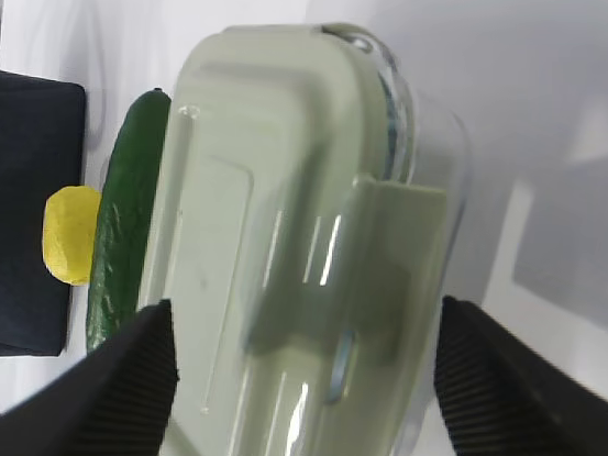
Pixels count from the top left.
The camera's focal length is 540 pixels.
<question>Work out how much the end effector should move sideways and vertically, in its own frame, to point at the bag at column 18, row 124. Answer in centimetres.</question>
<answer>21.6 cm to the left, 3.2 cm down</answer>
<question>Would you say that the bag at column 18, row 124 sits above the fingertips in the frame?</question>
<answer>yes</answer>
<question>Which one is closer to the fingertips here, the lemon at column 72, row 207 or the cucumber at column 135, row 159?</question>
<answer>the cucumber</answer>
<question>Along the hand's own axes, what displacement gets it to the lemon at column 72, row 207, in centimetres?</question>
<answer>15.3 cm to the left, 7.0 cm down, 24.6 cm forward</answer>
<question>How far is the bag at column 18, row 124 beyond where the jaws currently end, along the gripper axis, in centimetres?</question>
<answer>32.3 cm</answer>
